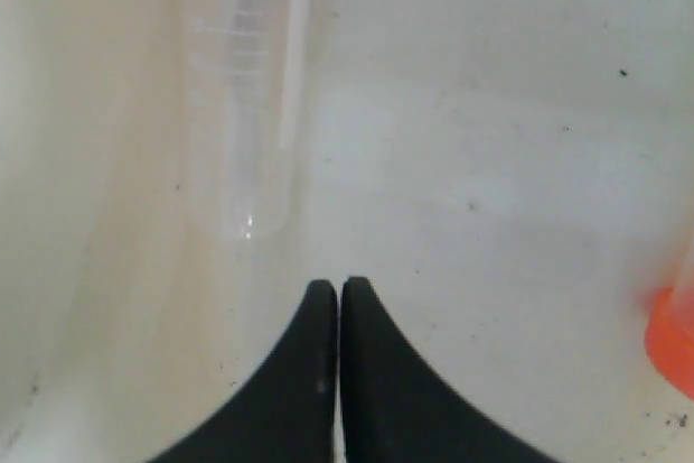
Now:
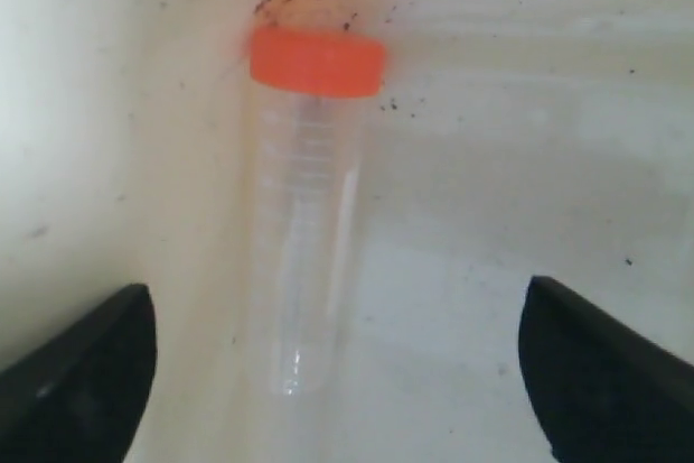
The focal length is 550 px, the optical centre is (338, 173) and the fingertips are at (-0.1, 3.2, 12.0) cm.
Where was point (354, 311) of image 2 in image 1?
[312, 152]
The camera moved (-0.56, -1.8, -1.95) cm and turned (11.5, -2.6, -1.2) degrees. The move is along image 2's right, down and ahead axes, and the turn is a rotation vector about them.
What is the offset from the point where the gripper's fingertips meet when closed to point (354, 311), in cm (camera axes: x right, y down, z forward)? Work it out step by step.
Same point in image 1: (312, 152)
Lens distortion: small
Corrected for the turn = (312, 152) rotated by (-11.5, 2.6, 1.2) degrees = (336, 263)
Disparity in y = 263 - 311 = -48 px
Pixels from centre = 263 - 173 = 90 px
Depth = (focal length * move down - pixels from centre * move ahead) / disparity = (550 * (-1.8) - 90 * (-1.95)) / (-48) = (-990 - (-175.5)) / (-48) = -814.5 / (-48) = 17.0 cm
Right of the camera = (x - centre x) * depth / focal length = (354 - 338) * 17.0 / 550 = 0.5 cm
Down from the camera = (y - centre y) * depth / focal length = (311 - 173) * 17.0 / 550 = 4.3 cm
From the fingertips = (right, down, depth) - fingertips = (0.5, 4.3, 17.0) - (-0.1, 3.2, 12.0) = (0.6, 1.1, 5.0) cm
Between the fingers? no
